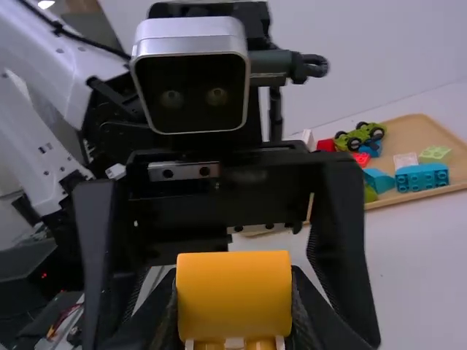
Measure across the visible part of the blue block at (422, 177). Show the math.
Real size ≈ 3.6 cm
Edges: (420, 164), (424, 190)
Apparent size = √((424 - 420)² + (190 - 164)²) = 26 px
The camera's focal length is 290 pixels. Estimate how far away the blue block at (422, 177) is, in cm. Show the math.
Distance = focal length · real size / apparent size = 290 · 3.6 / 26 = 40.2 cm
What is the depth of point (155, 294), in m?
0.073
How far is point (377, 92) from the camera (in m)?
0.706
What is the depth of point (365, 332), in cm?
10.4
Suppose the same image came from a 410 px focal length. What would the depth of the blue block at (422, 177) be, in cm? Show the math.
Distance = focal length · real size / apparent size = 410 · 3.6 / 26 = 56.8 cm
